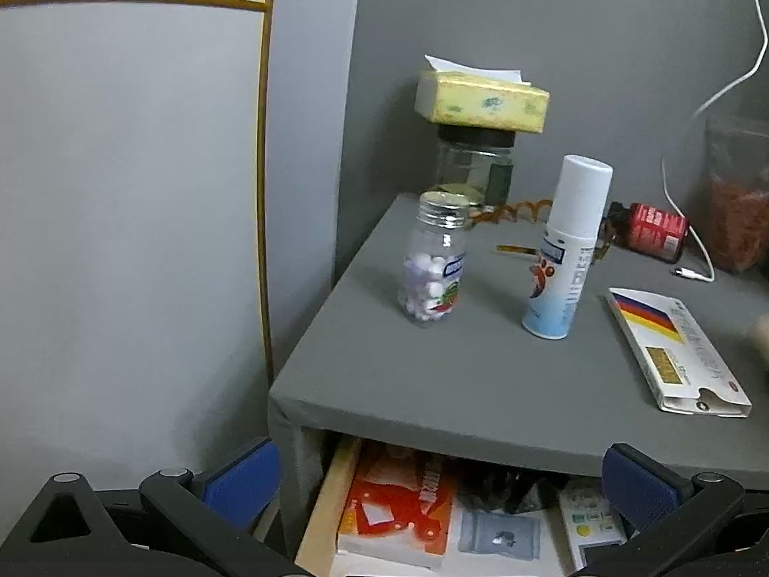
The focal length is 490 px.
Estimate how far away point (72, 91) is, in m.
0.190
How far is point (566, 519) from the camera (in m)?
0.357
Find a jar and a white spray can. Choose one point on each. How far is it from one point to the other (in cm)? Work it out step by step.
Jar: at (431, 275), depth: about 32.6 cm
White spray can: at (566, 255), depth: about 32.1 cm
Offset in the image plane: about 9.1 cm
Depth offset = 32.6 - 32.1 = 0.5 cm
Straight-line distance = sqrt(offset in the image plane^2 + depth offset^2) = sqrt(9.1^2 + 0.5^2) = 9.1 cm
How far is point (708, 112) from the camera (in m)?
0.542
